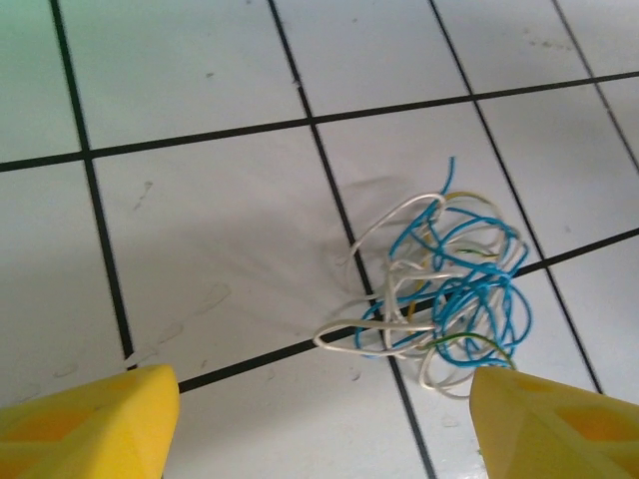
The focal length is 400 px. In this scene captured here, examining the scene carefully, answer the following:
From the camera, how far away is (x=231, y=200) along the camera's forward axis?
0.171 metres

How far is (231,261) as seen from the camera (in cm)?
16.4

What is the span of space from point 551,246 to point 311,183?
13.4cm

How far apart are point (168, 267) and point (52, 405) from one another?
0.290 feet

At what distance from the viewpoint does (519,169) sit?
0.716ft

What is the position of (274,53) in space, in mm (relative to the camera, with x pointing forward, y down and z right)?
(197, -94, -22)

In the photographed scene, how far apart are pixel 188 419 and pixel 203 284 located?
0.050m

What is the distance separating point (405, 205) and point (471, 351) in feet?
0.243

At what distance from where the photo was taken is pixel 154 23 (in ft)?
0.605

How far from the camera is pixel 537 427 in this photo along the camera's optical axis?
6.8 centimetres

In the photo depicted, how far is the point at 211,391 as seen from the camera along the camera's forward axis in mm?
149

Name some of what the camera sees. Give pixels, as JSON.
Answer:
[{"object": "cables", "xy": [448, 283]}]

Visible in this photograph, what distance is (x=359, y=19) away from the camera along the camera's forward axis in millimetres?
217

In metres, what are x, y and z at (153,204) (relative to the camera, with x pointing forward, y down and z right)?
(0.162, -0.016, -0.068)

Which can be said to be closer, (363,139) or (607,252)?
(363,139)

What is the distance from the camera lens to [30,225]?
148 mm

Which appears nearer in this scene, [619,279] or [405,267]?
[405,267]

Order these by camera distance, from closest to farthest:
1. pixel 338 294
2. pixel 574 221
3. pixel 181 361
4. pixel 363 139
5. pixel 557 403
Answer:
pixel 557 403 < pixel 181 361 < pixel 338 294 < pixel 363 139 < pixel 574 221
